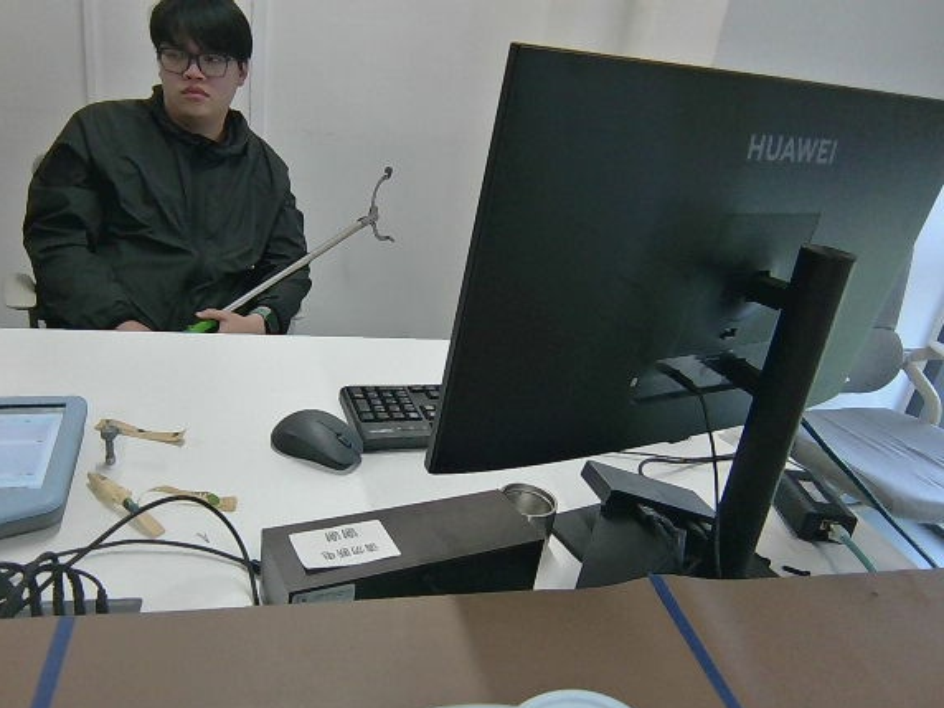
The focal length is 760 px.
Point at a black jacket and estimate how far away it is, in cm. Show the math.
Location: (154, 223)
Edges: (26, 248), (288, 174)
Size in pixels = sqrt((288 - 26)^2 + (248 - 174)^2) = 272 px
Physical size ≈ 55.9 cm
Distance = focal length * physical size / size in pixels = 760 * 55.9 / 272 = 156.2 cm
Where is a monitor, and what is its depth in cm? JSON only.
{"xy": [656, 193], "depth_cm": 54.2}
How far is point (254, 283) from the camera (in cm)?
163.7
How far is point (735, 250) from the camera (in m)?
0.608
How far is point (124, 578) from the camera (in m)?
0.651
